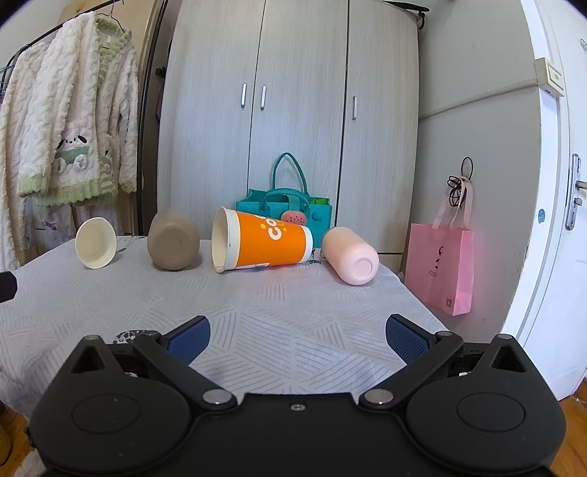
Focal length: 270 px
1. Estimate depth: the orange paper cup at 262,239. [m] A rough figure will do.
0.35 metres.
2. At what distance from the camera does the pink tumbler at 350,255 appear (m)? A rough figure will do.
0.34 metres.
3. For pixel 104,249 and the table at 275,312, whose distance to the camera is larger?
Pixel 104,249.
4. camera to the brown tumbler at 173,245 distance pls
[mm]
329 millimetres.
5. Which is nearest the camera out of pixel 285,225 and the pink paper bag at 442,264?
Pixel 285,225.
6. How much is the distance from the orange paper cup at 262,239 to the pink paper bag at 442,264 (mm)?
662 millimetres.
